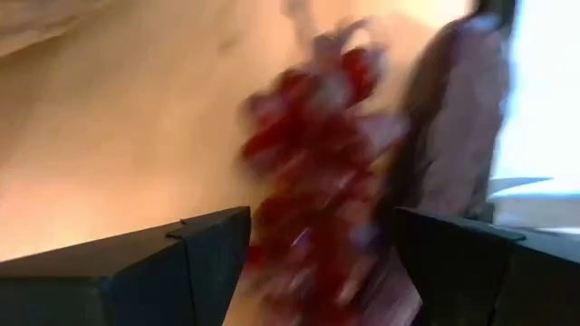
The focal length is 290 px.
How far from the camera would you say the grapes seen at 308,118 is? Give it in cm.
11.4
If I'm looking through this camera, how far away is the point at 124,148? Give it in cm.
12.2
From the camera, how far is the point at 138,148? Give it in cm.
12.3
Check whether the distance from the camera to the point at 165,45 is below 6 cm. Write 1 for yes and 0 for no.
0
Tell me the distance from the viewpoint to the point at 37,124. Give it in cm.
11.5
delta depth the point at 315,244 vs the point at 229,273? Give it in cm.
3.3
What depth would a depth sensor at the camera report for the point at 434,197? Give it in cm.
12.8
